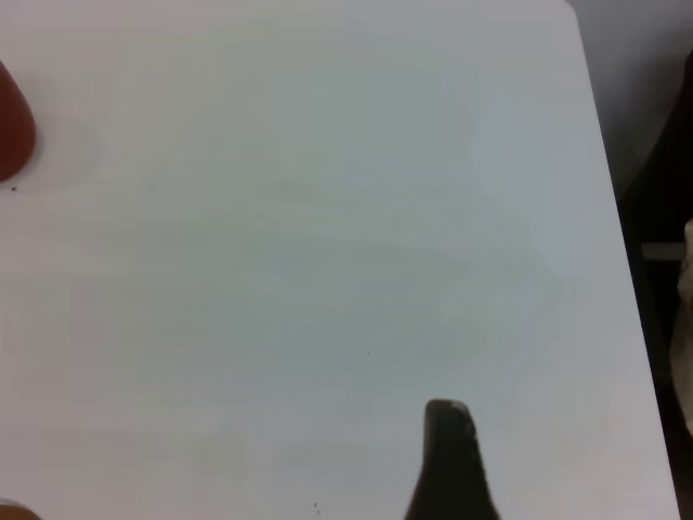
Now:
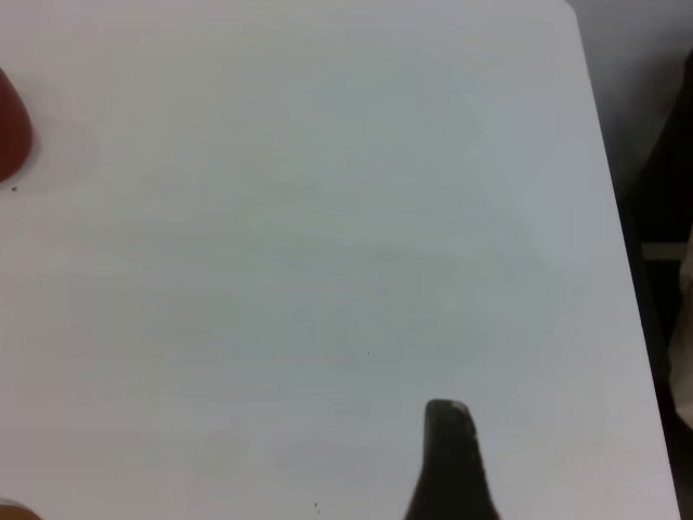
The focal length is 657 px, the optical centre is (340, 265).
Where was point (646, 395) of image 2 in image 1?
[646, 396]
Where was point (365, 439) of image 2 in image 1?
[365, 439]
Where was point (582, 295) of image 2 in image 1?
[581, 296]
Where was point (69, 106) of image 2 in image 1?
[71, 105]
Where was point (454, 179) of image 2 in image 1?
[454, 179]
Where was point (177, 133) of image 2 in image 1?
[178, 133]
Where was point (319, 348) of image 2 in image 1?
[320, 348]
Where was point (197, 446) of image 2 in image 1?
[198, 446]
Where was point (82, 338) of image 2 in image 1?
[84, 337]
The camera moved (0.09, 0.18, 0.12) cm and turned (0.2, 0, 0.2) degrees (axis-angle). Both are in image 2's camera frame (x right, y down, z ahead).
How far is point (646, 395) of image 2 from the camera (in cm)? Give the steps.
Match in image 1: (646, 396)
Lens distortion: small
Corrected for the turn = (646, 396) rotated by (-0.2, 0, -0.2) degrees = (647, 397)
Parallax in y = 397 - 395 = 2 px, too small to triangulate
Depth ≈ 47.4 cm
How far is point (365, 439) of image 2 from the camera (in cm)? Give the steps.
Match in image 1: (365, 439)
Lens distortion: small
Corrected for the turn = (365, 439) rotated by (-0.2, 0, -0.2) degrees = (366, 441)
Parallax in y = 441 - 439 = 2 px, too small to triangulate
Depth ≈ 43.8 cm
